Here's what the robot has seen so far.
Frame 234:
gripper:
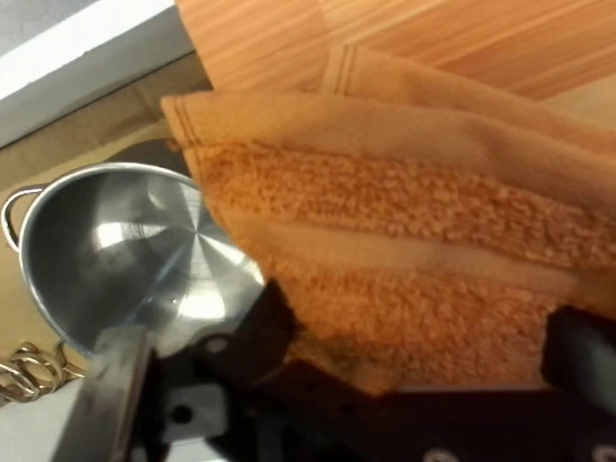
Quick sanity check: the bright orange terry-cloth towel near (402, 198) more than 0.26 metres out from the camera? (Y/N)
N
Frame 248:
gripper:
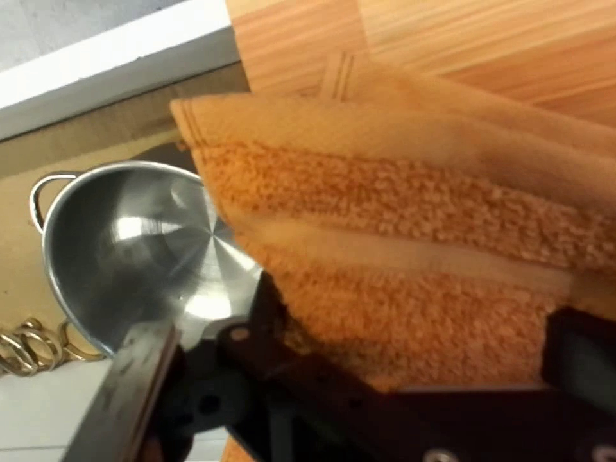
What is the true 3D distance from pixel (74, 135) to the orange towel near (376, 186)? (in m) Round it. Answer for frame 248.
0.21
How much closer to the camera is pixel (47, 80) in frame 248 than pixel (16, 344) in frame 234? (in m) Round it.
0.15
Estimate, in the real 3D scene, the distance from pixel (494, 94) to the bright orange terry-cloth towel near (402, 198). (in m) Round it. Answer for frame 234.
0.03
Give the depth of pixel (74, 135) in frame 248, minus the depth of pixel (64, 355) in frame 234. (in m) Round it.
-0.05
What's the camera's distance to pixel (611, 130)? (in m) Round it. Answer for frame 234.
0.11
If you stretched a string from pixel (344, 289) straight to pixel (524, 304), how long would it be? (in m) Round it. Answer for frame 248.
0.05
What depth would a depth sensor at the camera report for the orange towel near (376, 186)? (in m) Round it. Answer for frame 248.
0.12
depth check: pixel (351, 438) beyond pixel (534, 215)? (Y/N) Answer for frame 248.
N
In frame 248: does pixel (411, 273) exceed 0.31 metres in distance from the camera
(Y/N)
N
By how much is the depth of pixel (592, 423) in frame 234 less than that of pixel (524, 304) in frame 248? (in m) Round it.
0.05
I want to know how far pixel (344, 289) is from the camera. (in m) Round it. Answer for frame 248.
0.13
